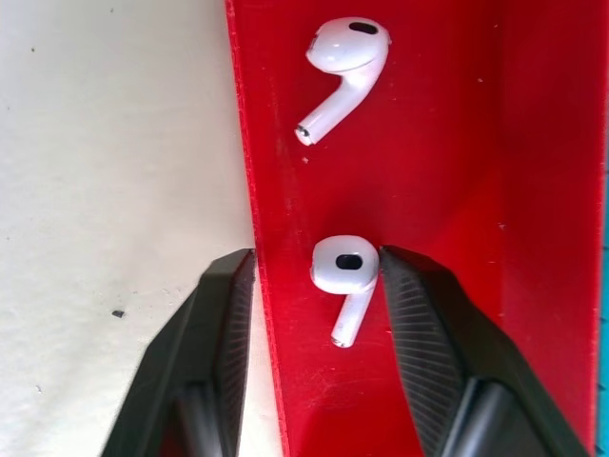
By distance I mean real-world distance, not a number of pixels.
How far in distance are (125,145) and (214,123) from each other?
0.027m

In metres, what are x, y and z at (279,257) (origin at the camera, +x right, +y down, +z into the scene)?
(-0.006, 0.008, 0.103)

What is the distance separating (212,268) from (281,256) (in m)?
0.027

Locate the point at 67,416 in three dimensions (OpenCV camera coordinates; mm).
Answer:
(-75, 61, 120)

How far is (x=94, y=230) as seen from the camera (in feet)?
0.366

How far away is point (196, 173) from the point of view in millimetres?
108

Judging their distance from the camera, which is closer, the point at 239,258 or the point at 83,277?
the point at 239,258

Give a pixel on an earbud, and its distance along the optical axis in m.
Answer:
[344, 276], 0.095 m

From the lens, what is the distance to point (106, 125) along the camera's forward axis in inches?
4.22

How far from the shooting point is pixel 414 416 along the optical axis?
0.254 ft

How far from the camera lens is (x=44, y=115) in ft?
0.348

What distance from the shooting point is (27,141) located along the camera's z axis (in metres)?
0.107

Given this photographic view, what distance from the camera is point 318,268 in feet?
0.315

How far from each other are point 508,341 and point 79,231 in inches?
4.48

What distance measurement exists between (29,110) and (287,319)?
9.5 centimetres

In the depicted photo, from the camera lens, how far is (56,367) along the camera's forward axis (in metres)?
0.118
